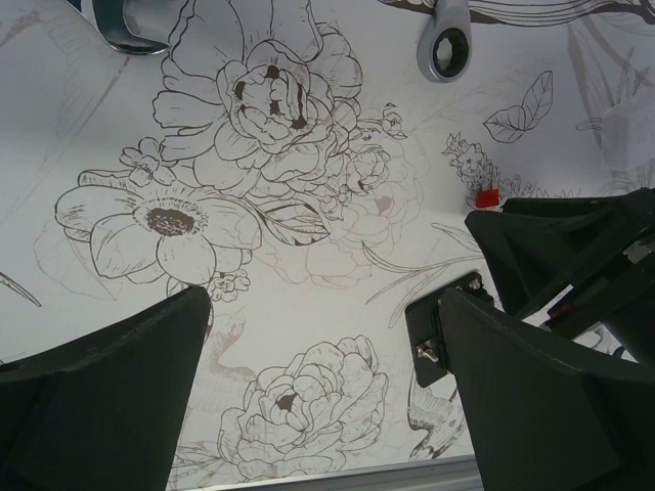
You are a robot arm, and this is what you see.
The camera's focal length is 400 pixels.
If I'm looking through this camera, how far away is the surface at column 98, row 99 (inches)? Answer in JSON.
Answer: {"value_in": 7.0}
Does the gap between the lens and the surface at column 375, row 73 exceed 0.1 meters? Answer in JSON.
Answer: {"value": true}
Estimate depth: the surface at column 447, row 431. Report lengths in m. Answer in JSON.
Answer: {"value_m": 0.382}
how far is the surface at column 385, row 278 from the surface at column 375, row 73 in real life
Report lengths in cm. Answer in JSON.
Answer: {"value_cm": 13.4}
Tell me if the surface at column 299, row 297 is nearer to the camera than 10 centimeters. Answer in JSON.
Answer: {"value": false}
